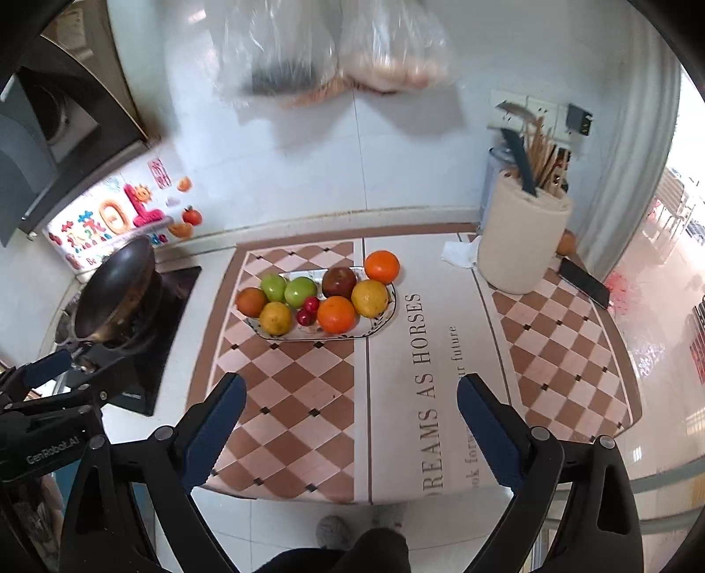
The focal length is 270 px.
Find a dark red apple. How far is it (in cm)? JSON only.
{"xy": [339, 281], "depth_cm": 46.7}
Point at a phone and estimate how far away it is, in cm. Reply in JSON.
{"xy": [581, 279], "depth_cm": 45.7}
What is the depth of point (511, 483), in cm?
6.0
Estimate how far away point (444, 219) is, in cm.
61.2
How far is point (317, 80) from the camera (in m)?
0.32
